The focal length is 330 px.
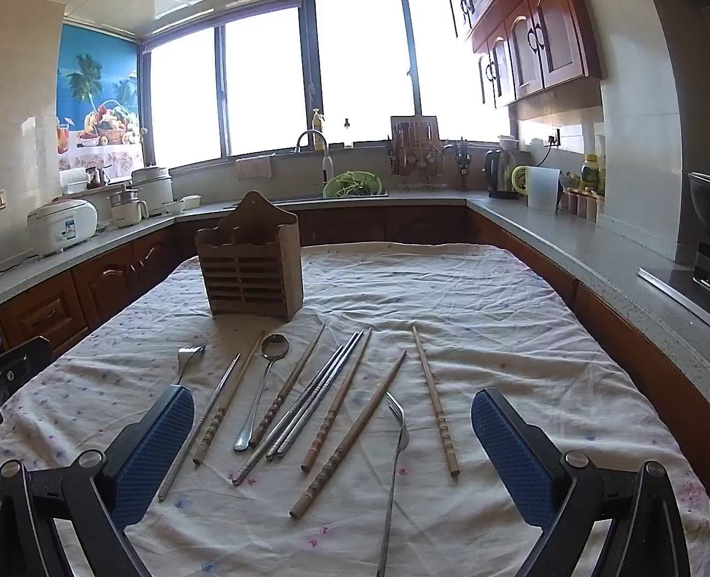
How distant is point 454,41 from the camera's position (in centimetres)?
159.3

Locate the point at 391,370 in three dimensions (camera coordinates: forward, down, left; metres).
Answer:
(0.352, 0.088, -0.040)

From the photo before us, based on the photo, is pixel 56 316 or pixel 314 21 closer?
pixel 56 316

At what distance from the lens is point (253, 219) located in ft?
1.64

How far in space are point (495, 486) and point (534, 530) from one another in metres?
0.05

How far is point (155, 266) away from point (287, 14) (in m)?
1.91

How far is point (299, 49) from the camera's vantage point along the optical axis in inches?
71.27

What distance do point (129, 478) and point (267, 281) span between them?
418 millimetres

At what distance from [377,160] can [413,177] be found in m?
0.27

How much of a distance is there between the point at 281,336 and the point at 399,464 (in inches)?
9.06

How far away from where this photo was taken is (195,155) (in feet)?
6.95

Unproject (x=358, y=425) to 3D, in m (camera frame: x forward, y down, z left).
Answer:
(0.274, 0.119, -0.005)

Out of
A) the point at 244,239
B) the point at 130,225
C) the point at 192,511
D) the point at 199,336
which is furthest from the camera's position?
the point at 130,225

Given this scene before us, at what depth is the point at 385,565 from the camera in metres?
0.15

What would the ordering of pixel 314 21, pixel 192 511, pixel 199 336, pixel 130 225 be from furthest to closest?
pixel 314 21
pixel 130 225
pixel 199 336
pixel 192 511

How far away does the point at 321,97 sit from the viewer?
1.91 metres

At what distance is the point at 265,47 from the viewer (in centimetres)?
181.6

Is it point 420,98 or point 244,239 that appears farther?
point 420,98

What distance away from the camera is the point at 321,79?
1875 mm

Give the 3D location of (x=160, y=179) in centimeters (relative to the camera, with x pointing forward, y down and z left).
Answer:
(168.6, -66.8, 116.3)

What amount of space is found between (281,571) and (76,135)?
229.2 cm

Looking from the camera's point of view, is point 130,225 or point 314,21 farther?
point 314,21

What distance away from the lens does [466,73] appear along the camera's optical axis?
1.76 metres
